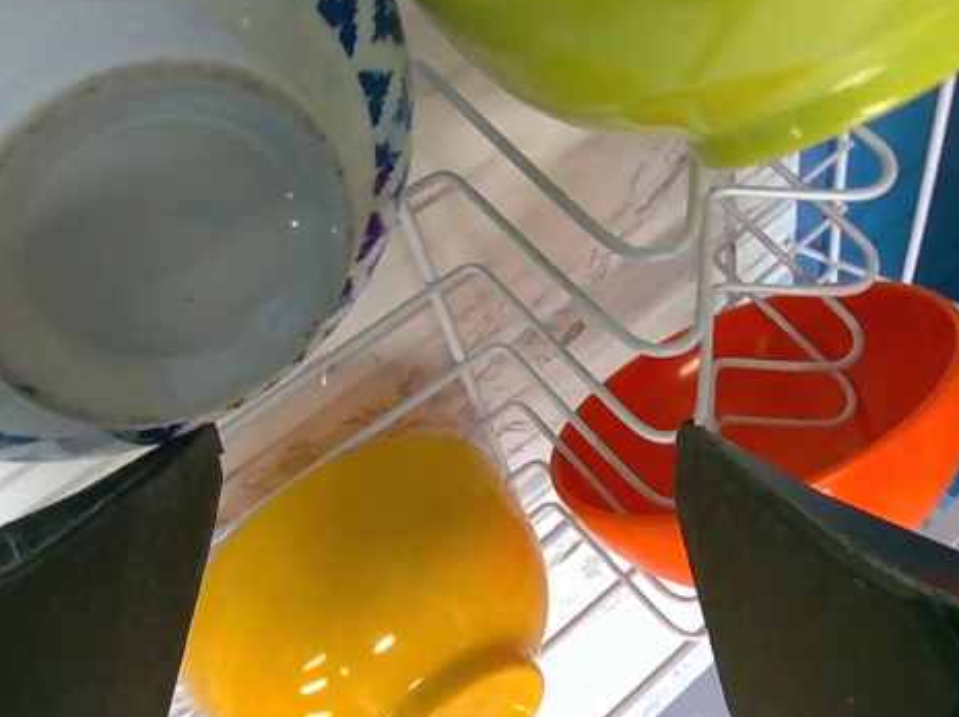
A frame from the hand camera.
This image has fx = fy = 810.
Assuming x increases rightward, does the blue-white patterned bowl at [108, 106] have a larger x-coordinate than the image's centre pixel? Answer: no
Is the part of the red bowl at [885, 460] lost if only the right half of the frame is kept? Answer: no
